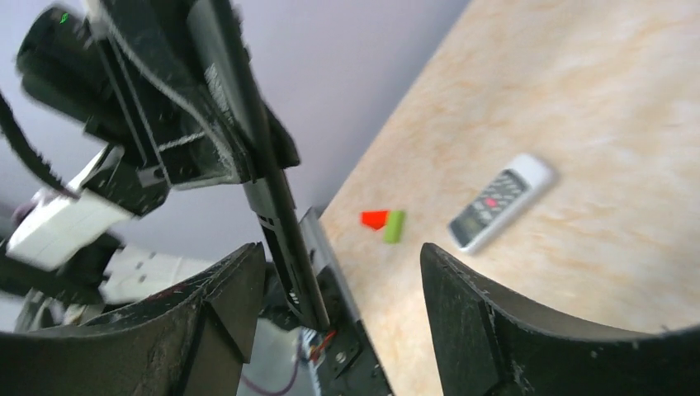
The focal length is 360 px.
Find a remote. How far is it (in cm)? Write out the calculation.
Pixel: (523, 181)
Edge pixels: (457, 245), (542, 161)
Span in pixels = sqrt((542 - 457)^2 + (245 - 161)^2) = 120 px
Physical span ≈ 13.3 cm
Distance from the camera = focal length * physical span / span in pixels = 360 * 13.3 / 120 = 39.9 cm
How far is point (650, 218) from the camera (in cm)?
29.8
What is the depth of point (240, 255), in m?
0.12
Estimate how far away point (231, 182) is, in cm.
15.0
